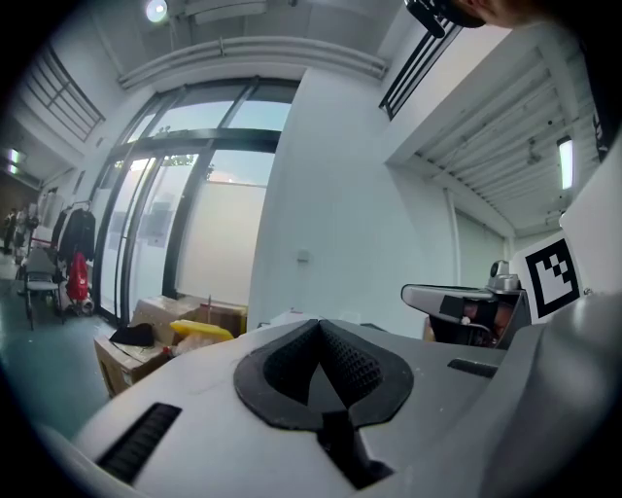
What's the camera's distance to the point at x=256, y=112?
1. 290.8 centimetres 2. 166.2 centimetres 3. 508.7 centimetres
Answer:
2
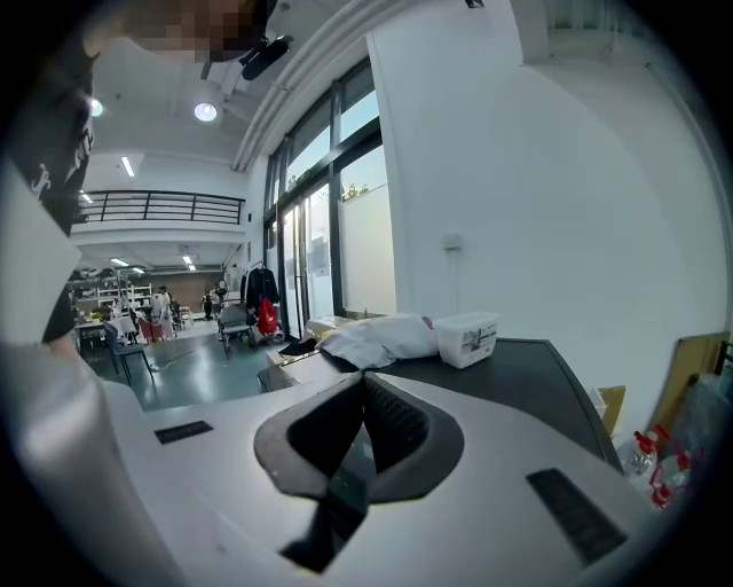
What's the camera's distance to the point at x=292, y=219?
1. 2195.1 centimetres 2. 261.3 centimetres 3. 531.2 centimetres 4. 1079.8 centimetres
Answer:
2
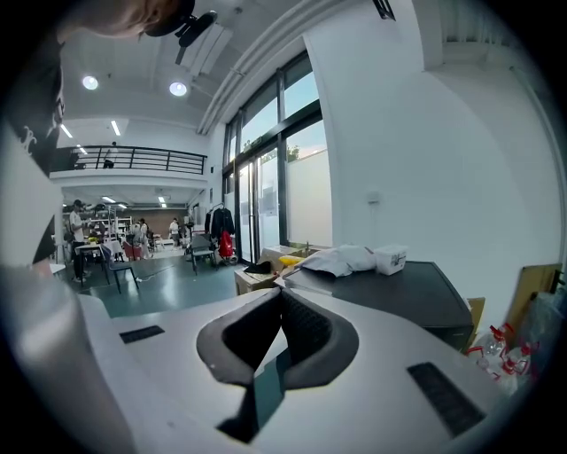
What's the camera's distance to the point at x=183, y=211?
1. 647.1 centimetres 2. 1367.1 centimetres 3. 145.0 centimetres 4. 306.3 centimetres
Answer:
1
